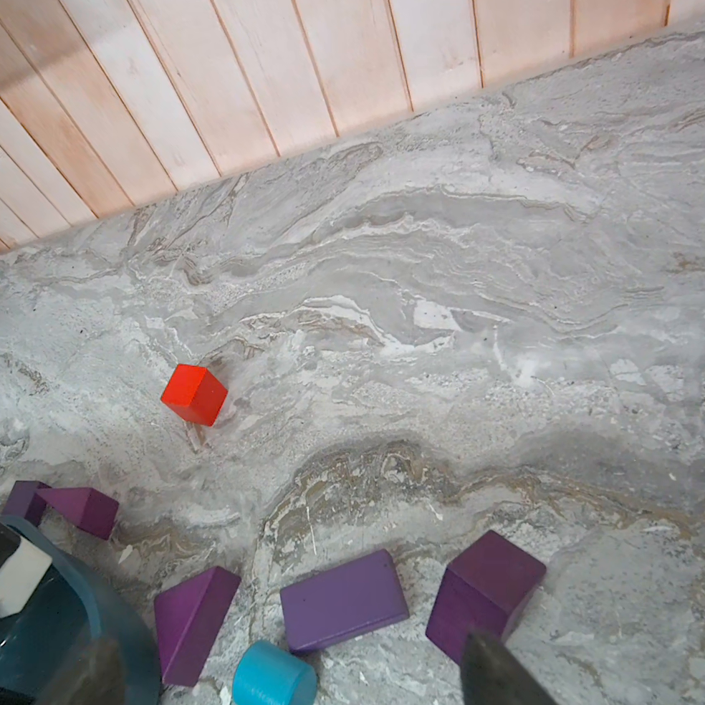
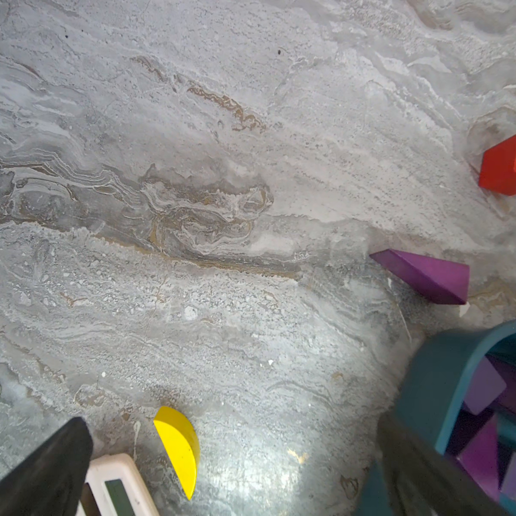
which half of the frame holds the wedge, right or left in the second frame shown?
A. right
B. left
A.
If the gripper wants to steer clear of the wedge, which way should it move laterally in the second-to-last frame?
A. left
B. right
B.
